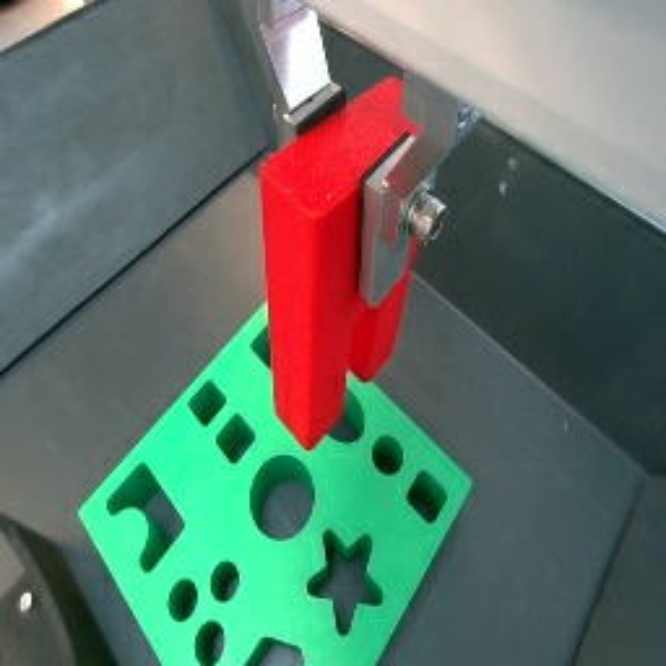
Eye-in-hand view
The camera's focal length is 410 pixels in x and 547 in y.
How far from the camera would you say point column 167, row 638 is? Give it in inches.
~11.3 in.

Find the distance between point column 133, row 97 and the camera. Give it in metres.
~0.475 m.

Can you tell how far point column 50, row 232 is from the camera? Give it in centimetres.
~43.9 cm.

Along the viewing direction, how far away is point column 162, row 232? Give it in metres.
~0.515 m.

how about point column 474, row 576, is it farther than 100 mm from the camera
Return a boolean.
True

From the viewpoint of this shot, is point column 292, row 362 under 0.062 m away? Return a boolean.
False

